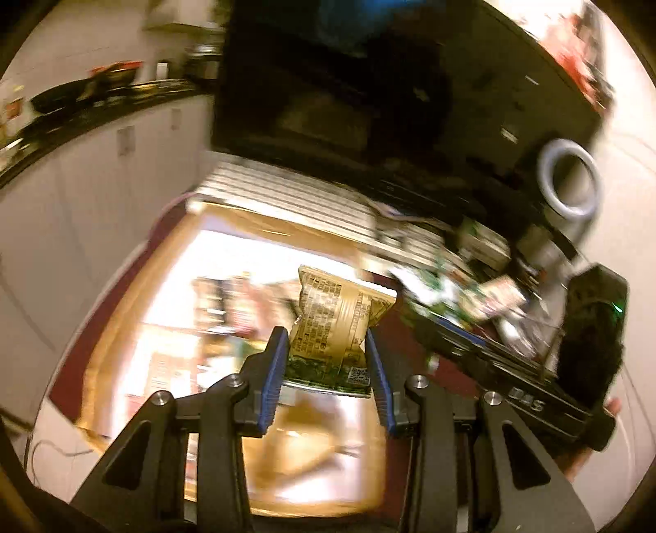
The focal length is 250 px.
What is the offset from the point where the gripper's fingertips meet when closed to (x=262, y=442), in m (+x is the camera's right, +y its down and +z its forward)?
(-0.048, 0.095, 0.026)

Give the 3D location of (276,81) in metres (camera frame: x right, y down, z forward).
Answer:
(-0.077, -0.297, 0.307)

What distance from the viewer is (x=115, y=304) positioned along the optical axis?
202 millimetres

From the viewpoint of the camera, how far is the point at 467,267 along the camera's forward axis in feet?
1.301

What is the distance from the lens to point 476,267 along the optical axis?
437 mm

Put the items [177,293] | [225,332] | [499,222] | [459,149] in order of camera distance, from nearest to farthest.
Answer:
1. [225,332]
2. [177,293]
3. [459,149]
4. [499,222]

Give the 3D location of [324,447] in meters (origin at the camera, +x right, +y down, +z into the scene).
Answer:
(0.000, 0.144, 0.171)

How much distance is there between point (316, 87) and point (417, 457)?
425 millimetres

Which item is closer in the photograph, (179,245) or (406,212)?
(179,245)

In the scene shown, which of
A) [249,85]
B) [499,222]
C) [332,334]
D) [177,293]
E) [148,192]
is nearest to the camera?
[332,334]

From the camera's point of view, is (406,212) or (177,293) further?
(406,212)

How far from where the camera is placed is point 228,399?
6.6 cm

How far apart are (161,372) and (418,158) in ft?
1.494

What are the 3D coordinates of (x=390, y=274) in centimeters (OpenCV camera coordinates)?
(9.8, 0.4, 37.5)

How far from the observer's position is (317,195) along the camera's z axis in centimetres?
40.5

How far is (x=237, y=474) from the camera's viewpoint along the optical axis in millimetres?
43

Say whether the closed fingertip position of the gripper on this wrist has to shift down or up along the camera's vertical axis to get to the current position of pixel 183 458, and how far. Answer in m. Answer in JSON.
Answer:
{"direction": "down", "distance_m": 0.024}

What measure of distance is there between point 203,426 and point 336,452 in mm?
170

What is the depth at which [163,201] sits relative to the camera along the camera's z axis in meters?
1.189

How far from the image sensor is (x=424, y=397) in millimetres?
67

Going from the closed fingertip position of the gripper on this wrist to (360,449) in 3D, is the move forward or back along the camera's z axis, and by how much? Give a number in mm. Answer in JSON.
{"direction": "forward", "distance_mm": 49}

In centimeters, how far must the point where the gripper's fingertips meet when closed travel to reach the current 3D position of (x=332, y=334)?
1.0

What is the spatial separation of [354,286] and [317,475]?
165 mm

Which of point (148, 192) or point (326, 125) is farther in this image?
point (148, 192)

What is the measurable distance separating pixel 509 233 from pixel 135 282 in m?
0.662

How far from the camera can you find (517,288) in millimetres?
345

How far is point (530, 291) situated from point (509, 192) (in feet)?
0.634
